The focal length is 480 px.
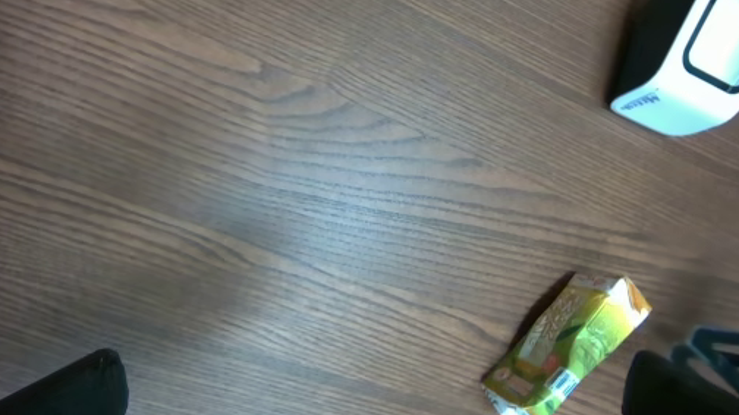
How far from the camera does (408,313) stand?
0.366 m

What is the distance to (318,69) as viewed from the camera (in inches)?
13.75

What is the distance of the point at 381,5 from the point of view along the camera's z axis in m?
0.365

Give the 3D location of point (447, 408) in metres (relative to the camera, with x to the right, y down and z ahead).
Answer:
(0.062, 0.159, 0.374)

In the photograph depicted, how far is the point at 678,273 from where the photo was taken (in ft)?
1.465

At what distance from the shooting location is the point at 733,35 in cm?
36.9

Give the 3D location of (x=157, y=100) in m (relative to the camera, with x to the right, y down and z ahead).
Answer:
(-0.141, -0.071, 0.317)

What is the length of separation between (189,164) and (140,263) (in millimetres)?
72

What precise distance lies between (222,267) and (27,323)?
0.120 meters

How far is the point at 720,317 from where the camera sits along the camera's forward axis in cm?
46.2

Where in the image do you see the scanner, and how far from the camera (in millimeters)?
(703, 44), 365 millimeters

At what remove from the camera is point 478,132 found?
387 mm

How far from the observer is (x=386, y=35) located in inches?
14.39

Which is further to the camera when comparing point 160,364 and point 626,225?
point 626,225

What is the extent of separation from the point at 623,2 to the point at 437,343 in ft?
1.156

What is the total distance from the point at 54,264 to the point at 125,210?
53mm

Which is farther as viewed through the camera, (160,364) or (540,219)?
(540,219)

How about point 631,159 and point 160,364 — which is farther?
point 631,159

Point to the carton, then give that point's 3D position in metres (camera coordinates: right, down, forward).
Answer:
(569, 351), at (0.144, 0.103, 0.340)
